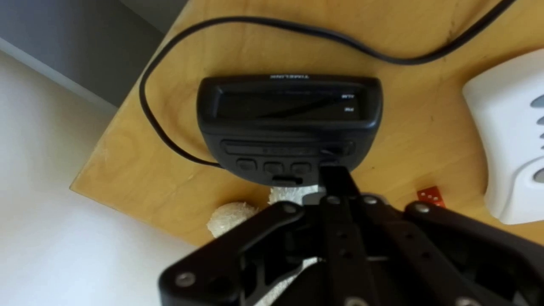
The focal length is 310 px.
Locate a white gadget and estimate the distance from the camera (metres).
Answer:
(510, 127), 0.159 metres

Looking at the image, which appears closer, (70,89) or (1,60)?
(70,89)

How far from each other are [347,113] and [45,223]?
31.0 cm

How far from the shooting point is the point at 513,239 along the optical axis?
10.1 cm

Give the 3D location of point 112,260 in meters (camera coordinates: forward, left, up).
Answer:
(0.330, 0.170, -0.112)

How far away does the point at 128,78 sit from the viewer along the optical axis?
0.324 m

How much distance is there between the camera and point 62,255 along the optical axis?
0.998 ft

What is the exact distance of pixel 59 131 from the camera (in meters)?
0.334

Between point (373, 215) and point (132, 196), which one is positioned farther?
point (132, 196)

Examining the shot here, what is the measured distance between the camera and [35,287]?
28.7 cm

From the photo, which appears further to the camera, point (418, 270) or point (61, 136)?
point (61, 136)

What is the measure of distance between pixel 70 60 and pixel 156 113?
14.9cm

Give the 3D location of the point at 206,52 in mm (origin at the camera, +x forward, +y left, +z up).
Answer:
(174, 37, 57)

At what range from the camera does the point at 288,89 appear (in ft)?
0.525

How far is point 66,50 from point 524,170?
1.207 feet

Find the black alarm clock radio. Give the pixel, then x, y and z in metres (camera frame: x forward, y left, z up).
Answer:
(276, 132), at (0.159, -0.001, 0.011)

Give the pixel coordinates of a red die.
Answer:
[432, 196]

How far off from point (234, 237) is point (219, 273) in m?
0.016

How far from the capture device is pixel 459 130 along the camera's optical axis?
0.201m

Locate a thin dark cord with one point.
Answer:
[255, 19]

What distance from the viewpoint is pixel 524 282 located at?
0.299 ft
